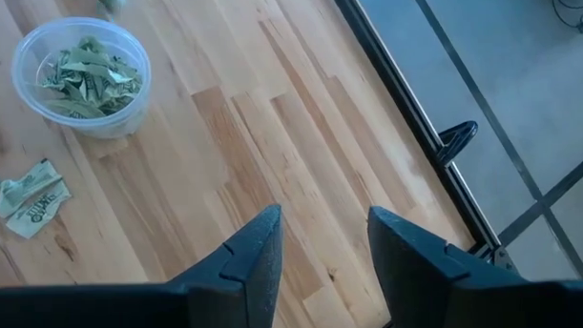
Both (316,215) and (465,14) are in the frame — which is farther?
(465,14)

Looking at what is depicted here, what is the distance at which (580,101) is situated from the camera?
6.756ft

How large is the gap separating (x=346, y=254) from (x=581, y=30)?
3.00 metres

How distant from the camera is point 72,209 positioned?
12.89 inches

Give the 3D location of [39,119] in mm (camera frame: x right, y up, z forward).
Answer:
(-271, 48, 337)

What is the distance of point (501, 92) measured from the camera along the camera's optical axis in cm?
184.1

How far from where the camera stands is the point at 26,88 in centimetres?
26.5

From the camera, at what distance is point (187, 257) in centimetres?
34.9

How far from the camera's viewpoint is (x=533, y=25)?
2.09 m

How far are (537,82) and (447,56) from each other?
744 millimetres

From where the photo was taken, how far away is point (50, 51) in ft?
0.95

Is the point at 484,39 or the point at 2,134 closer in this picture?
the point at 2,134

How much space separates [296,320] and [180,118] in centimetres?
28.1

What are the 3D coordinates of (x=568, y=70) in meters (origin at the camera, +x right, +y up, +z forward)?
(1.944, 0.661, 2.091)

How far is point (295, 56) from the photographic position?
44.9 centimetres

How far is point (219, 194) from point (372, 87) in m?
0.28

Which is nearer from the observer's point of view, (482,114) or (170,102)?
(170,102)
